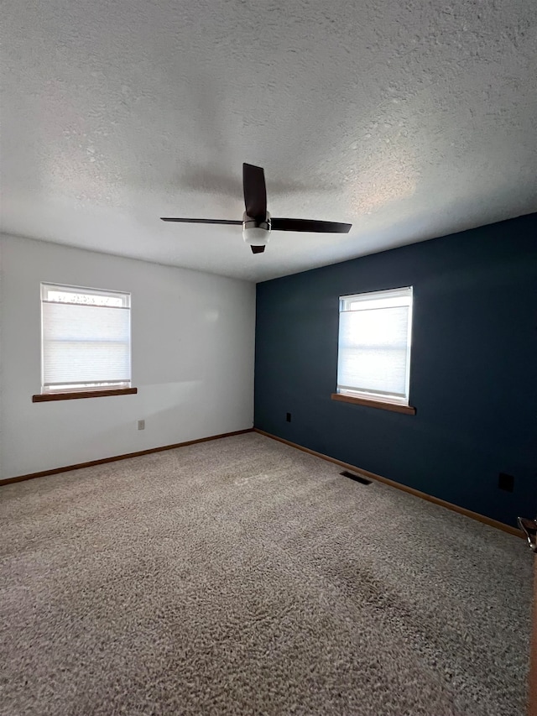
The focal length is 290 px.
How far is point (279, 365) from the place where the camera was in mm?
4324

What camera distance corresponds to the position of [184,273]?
3.92m

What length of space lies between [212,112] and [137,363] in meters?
2.95

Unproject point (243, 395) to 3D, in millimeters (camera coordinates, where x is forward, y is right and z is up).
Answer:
(4688, -406, -619)

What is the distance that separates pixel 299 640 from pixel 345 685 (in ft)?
0.82

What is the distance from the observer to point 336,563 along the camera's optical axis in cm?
188

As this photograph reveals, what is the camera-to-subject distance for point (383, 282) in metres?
3.10

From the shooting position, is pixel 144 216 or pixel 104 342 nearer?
pixel 144 216

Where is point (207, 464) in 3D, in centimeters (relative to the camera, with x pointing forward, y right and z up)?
(338, -72, -126)

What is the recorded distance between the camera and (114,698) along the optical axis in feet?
3.70

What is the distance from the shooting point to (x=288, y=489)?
9.28ft

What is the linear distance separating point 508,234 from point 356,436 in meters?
2.34

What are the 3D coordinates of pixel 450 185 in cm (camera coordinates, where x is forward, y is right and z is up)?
(181, 115, 109)

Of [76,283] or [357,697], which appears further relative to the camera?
[76,283]

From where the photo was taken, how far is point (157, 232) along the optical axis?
2.66 m

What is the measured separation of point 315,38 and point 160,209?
158 centimetres

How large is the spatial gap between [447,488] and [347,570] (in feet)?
4.50

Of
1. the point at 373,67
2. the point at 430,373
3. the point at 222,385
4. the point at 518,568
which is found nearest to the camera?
the point at 373,67

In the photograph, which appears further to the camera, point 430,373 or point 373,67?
point 430,373

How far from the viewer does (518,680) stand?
122cm

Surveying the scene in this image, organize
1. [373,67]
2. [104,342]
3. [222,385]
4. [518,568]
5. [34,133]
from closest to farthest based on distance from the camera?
1. [373,67]
2. [34,133]
3. [518,568]
4. [104,342]
5. [222,385]

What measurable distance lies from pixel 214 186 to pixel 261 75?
83 cm

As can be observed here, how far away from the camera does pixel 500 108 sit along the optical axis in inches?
47.8
